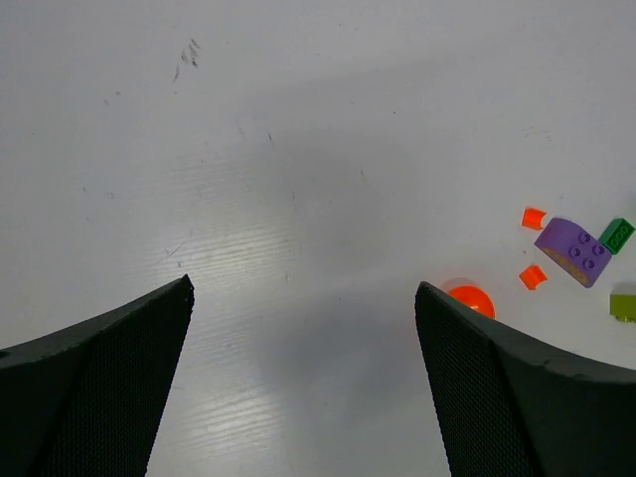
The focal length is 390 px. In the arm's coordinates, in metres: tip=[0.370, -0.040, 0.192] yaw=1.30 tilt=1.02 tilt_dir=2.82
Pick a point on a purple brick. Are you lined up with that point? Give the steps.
Purple brick: at (579, 253)
Where the gripper would land if it went straight down: (294, 292)
Error right in the picture ≈ 0.243 m
Error up in the picture ≈ 0.034 m
Picture right, in the arm's axes = (cos(yaw), sin(yaw)) = (cos(1.30), sin(1.30)) = (0.267, 0.964)
Picture up, in the arm's axes = (-sin(yaw), cos(yaw)) = (-0.964, 0.267)
Move = error right × picture right + error up × picture up = 0.243 × (0.267, 0.964) + 0.034 × (-0.964, 0.267) = (0.032, 0.243) m
Goal = tip + move = (0.370, -0.040) + (0.032, 0.243) = (0.402, 0.203) m
Length of the move = √(0.032² + 0.243²) = 0.245 m
Lined up (within 0.02 m)? 0.245 ≥ 0.02, so no
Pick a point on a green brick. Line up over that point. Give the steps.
Green brick: at (617, 234)
Where the gripper would land if it went straight down: (294, 292)
Error right in the picture ≈ 0.290 m
Error up in the picture ≈ 0.055 m
Picture right, in the arm's axes = (cos(yaw), sin(yaw)) = (cos(1.30), sin(1.30)) = (0.267, 0.964)
Picture up, in the arm's axes = (-sin(yaw), cos(yaw)) = (-0.964, 0.267)
Move = error right × picture right + error up × picture up = 0.290 × (0.267, 0.964) + 0.055 × (-0.964, 0.267) = (0.024, 0.294) m
Goal = tip + move = (0.370, -0.040) + (0.024, 0.294) = (0.394, 0.254) m
Length of the move = √(0.024² + 0.294²) = 0.295 m
Lined up before the move (within 0.02 m)? 0.295 ≥ 0.02, so no
